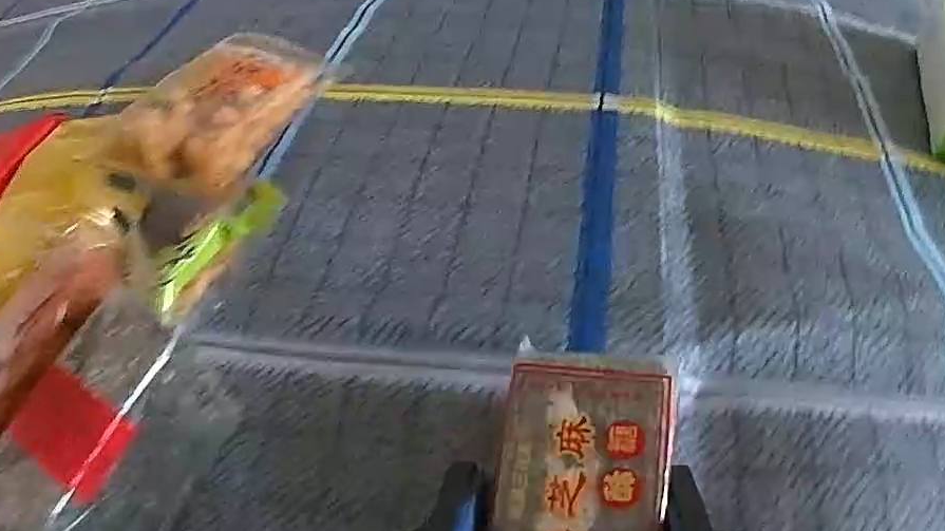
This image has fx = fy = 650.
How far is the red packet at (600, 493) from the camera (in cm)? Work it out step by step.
Real size ~ 2.8 cm
Edge pixels: (496, 484), (664, 500)
Apparent size = sqrt((664 - 496)**2 + (500 - 484)**2) = 169 px
Depth = focal length * real size / apparent size = 650 * 2.8 / 169 = 10.8 cm
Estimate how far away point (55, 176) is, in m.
0.156
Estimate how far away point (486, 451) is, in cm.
13.5
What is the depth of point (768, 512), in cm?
12.6
